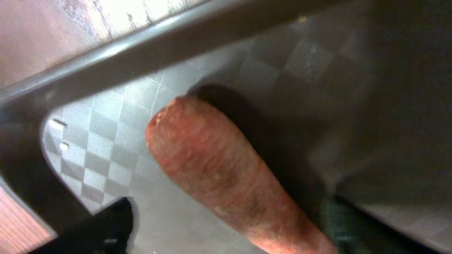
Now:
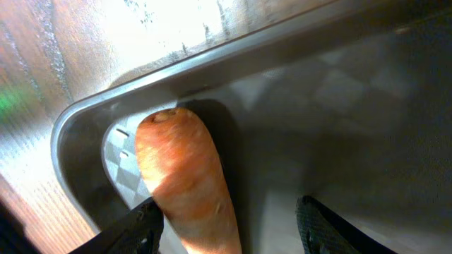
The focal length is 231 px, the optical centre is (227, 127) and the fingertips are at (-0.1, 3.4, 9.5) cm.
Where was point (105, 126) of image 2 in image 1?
[40, 116]
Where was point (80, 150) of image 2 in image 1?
[13, 142]
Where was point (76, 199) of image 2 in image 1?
[17, 195]
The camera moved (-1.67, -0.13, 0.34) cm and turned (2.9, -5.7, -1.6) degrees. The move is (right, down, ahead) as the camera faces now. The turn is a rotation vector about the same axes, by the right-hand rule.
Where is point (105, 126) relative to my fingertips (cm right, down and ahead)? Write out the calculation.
Match in image 1: (40, 116)
Lens distortion: small
Corrected for the turn = (40, 116) rotated by (-2.9, 5.7, 1.6) degrees = (76, 124)
Shift in x = 76 - 105 = -29 px
Pixels from centre = 76 - 227 = -151 px
Depth = (focal length · move right - pixels from centre · move ahead) / shift = (231 · (-1.67) - (-151) · 0.34) / (-29) = (-385.77 - (-51.34)) / (-29) = -334.43 / (-29) = 11.5 cm
Right of the camera = (x - centre x) · depth / focal length = (105 - 227) · 11.5 / 231 = -6.1 cm
Down from the camera = (y - centre y) · depth / focal length = (126 - 127) · 11.5 / 231 = 0.0 cm
From the fingertips = (right, down, depth) - fingertips = (-6.1, 0.0, 11.5) - (-0.1, 3.4, 9.5) = (-6.0, -3.4, 2.0) cm
If I closed now, would that point be between the fingertips? no
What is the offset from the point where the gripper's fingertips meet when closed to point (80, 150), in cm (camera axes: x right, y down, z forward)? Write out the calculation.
Match in image 1: (13, 142)
Lens distortion: small
Corrected for the turn = (13, 142) rotated by (-2.9, 5.7, 1.6) degrees = (51, 147)
Shift in x = 51 - 80 = -29 px
Pixels from centre = 51 - 227 = -176 px
Depth = (focal length · move right - pixels from centre · move ahead) / shift = (231 · (-1.67) - (-176) · 0.34) / (-29) = (-385.77 - (-59.84)) / (-29) = -325.93 / (-29) = 11.2 cm
Right of the camera = (x - centre x) · depth / focal length = (80 - 227) · 11.2 / 231 = -7.1 cm
Down from the camera = (y - centre y) · depth / focal length = (150 - 127) · 11.2 / 231 = 1.1 cm
From the fingertips = (right, down, depth) - fingertips = (-7.1, 1.1, 11.2) - (-0.1, 3.4, 9.5) = (-7.0, -2.3, 1.7) cm
If I closed now, would that point be between the fingertips? no
